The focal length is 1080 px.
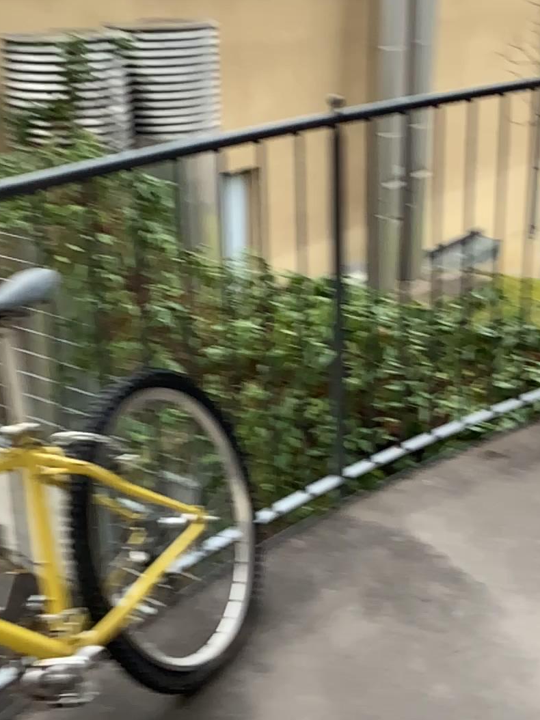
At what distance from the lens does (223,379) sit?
2.56 metres

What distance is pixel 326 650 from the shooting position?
2.29 metres

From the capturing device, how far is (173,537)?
218cm

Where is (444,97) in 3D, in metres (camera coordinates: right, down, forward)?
(0.47, -0.71, 2.92)

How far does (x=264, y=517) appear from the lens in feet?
8.73

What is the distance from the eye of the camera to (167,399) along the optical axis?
232 cm

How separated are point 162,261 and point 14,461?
2.11 feet

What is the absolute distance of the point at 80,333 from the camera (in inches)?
82.6

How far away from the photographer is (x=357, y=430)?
2967 mm

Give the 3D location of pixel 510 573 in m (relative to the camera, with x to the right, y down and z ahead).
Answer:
(0.56, 0.49, 2.57)

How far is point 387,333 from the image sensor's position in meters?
2.96

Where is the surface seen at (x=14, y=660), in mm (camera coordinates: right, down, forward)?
(-421, 495, 1779)

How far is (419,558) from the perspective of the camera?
263 cm
